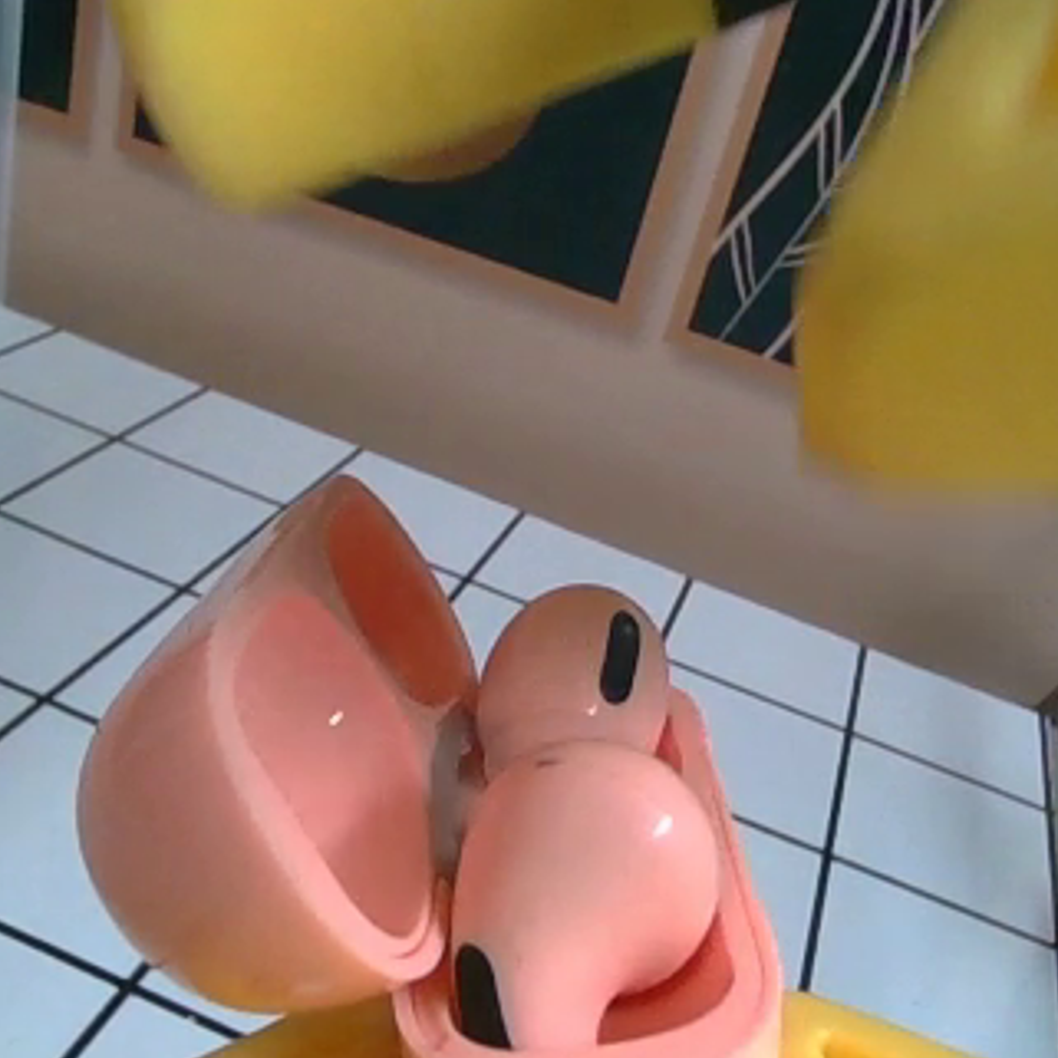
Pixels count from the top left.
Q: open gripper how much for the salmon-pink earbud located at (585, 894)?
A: 15 mm
